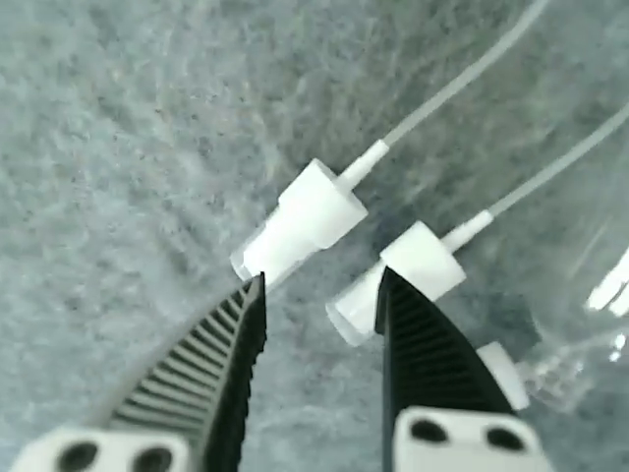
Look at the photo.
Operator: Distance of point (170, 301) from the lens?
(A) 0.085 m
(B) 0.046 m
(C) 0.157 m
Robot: C
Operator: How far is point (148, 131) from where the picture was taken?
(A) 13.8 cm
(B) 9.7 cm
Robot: A
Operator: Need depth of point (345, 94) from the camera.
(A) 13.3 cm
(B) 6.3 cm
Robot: A
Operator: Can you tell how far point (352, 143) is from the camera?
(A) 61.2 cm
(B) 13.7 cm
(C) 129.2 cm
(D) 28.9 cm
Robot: B
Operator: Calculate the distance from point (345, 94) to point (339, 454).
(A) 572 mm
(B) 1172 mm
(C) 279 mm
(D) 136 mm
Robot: D
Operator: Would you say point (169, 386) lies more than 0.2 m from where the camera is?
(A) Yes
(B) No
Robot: B
